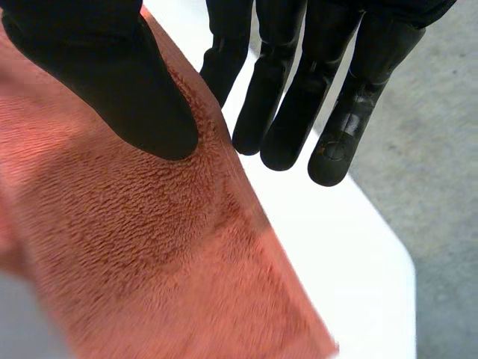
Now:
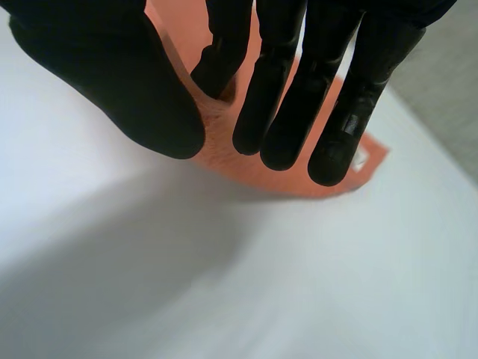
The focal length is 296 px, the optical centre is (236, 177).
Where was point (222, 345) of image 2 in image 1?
out of view
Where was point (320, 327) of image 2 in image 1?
out of view
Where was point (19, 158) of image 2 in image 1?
out of view
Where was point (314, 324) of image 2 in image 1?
out of view
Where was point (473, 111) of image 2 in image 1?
[372, 140]
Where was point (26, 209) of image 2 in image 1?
out of view
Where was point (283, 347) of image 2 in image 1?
out of view
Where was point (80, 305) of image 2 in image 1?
out of view
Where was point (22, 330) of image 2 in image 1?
out of view
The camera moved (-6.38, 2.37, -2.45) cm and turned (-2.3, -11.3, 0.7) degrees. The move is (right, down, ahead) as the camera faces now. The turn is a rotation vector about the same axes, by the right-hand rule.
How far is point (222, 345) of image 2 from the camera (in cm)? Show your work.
In image 1: out of view, so can't triangulate
Depth ≈ 21.5 cm
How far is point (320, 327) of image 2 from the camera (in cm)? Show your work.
In image 1: out of view, so can't triangulate
Depth ≈ 25.9 cm
